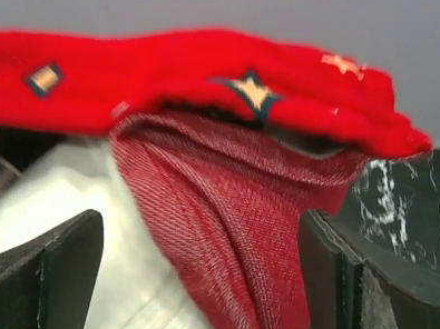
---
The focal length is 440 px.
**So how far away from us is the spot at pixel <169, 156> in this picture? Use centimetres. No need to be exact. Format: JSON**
{"result_cm": 18}

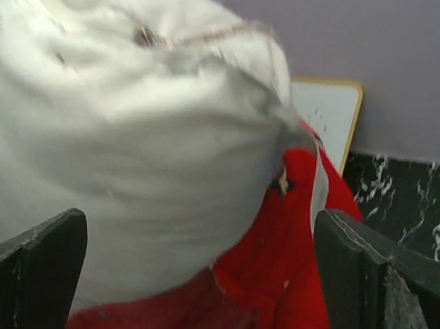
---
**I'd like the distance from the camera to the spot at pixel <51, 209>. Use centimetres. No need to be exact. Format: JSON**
{"result_cm": 21}

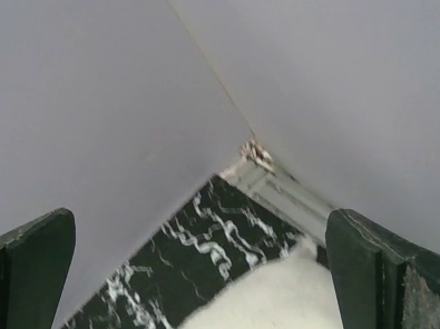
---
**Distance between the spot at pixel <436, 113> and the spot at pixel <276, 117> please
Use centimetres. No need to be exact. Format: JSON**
{"result_cm": 29}

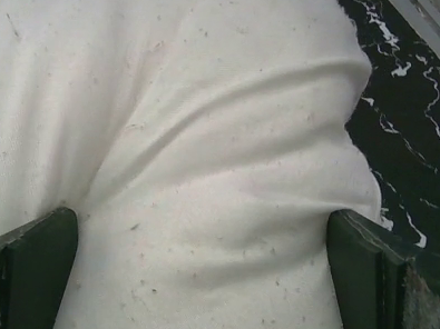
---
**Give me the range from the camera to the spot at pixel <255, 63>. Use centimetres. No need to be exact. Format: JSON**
{"result_cm": 15}

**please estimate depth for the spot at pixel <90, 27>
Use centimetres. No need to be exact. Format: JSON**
{"result_cm": 16}

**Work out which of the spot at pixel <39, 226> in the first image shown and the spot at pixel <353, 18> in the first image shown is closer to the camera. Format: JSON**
{"result": "spot at pixel <39, 226> in the first image shown"}

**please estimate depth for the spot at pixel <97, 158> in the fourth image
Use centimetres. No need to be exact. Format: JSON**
{"result_cm": 15}

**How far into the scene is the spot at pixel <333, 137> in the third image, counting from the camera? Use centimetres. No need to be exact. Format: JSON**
{"result_cm": 47}

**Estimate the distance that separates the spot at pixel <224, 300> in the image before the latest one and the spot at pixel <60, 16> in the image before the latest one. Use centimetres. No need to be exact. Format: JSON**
{"result_cm": 41}

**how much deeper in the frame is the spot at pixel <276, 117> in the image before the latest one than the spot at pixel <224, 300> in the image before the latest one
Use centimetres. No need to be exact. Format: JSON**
{"result_cm": 17}

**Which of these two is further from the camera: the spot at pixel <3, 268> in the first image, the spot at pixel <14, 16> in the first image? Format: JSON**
{"result": "spot at pixel <14, 16> in the first image"}

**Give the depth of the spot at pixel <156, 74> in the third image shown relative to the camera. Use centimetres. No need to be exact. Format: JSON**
{"result_cm": 65}

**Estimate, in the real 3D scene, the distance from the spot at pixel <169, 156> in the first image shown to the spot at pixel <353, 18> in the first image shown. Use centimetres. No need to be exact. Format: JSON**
{"result_cm": 53}

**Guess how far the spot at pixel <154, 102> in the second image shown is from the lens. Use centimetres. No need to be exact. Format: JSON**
{"result_cm": 18}

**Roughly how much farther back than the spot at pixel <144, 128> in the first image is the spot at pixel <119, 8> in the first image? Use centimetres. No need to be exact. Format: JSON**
{"result_cm": 50}

